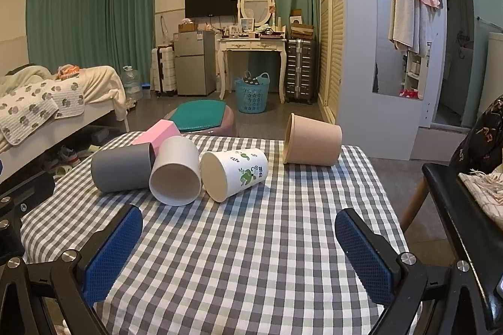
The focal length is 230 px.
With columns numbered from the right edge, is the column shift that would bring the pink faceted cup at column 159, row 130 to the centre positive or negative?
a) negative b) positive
a) negative
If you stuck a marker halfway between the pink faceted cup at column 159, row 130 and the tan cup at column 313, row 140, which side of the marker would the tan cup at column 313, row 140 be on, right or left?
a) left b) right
b) right
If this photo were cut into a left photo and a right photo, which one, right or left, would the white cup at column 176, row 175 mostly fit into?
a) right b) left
b) left
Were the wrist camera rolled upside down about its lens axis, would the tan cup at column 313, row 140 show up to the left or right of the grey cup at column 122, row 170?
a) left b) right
a) left
